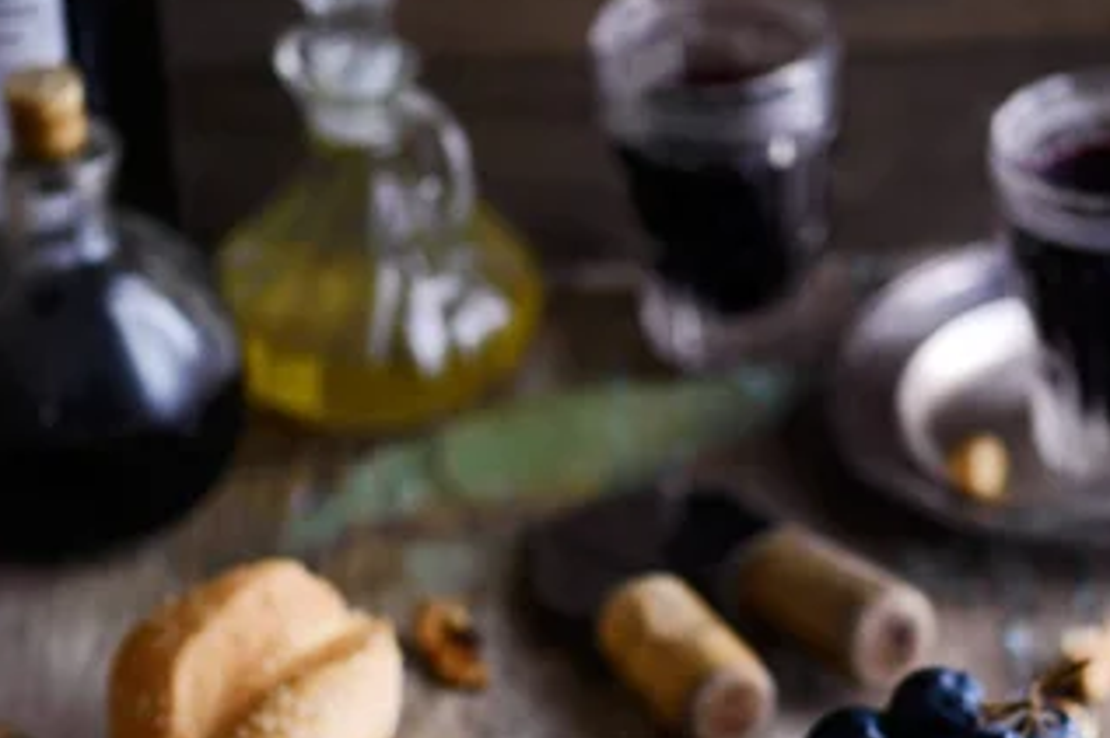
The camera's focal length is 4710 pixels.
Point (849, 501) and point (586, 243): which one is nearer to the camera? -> point (849, 501)
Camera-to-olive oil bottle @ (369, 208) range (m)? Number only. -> 1.32
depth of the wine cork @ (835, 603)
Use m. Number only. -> 1.22
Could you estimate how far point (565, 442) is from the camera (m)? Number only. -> 1.33
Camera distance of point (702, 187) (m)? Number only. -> 1.30
